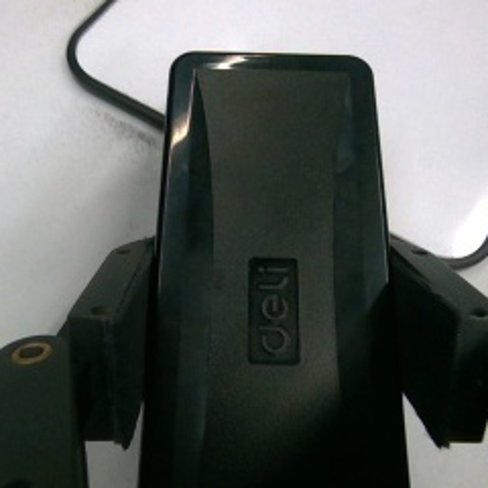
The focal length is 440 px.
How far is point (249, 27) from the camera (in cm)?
16.9
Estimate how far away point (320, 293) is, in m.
0.081
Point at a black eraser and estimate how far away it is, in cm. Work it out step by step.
Pixel: (269, 265)
Edge pixels: (159, 269), (387, 269)
Size in the image = 387 - 159 = 228 px
Physical size ≈ 4.3 cm
Distance from the camera = focal length · physical size / size in the image = 440 · 4.3 / 228 = 8.3 cm
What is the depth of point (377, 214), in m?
0.086
